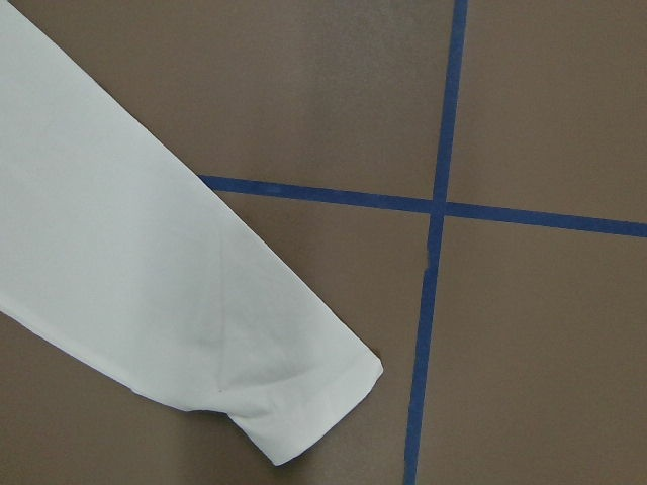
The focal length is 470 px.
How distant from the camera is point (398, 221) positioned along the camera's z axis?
34.0 centimetres

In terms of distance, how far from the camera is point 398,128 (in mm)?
342

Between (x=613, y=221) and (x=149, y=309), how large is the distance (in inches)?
13.49

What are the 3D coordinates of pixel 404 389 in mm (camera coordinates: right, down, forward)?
(58, 108, 338)

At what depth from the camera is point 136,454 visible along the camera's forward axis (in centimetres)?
34.2

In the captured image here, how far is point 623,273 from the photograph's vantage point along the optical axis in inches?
13.21

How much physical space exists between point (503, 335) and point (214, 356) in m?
0.209

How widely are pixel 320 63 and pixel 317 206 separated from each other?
0.348 feet

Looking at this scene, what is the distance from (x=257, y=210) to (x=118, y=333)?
13.6 centimetres

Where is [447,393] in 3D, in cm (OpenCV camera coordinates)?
(8.8, 11.0, 33.7)

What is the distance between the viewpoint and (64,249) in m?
0.344

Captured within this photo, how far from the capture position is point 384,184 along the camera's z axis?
0.341m

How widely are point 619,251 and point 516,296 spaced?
0.081 m

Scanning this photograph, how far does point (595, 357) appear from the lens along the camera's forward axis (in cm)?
33.5

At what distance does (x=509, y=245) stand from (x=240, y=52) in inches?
9.56

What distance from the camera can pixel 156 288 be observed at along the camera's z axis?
0.343 metres

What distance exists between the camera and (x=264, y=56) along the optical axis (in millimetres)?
346

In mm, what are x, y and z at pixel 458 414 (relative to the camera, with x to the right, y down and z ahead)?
(96, 125, 336)
